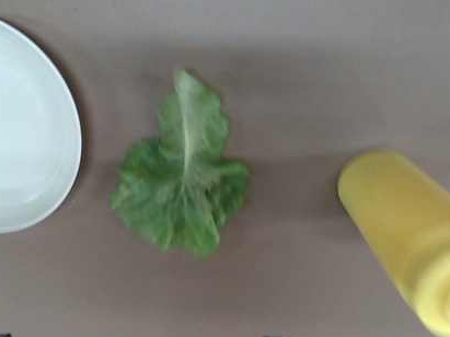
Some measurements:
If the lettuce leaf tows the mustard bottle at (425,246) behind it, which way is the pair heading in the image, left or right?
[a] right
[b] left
[b]

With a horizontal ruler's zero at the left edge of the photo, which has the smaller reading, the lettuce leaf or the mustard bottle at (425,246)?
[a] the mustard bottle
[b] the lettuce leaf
[b]

